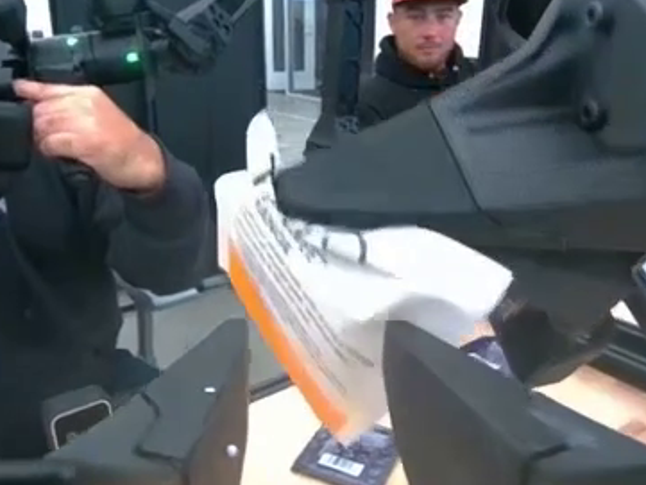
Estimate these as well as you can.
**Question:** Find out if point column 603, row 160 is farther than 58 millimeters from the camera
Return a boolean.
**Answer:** True

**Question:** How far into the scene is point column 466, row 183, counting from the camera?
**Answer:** 11 centimeters

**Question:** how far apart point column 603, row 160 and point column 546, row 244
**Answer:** 2 centimeters

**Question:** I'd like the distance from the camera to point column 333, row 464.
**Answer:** 42 centimeters

